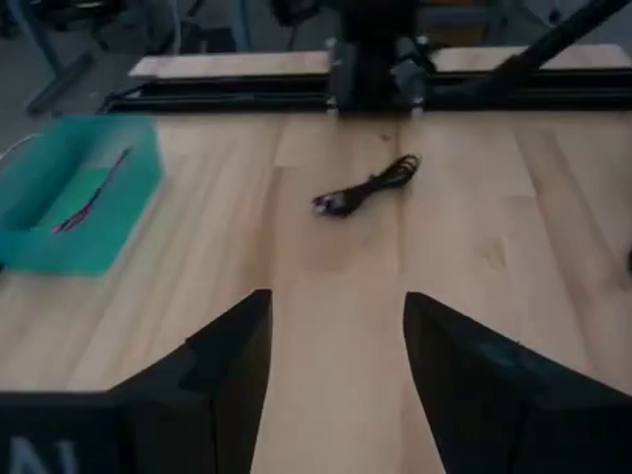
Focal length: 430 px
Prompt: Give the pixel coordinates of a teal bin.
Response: (61,191)

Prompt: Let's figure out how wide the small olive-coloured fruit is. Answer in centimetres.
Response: Not in frame

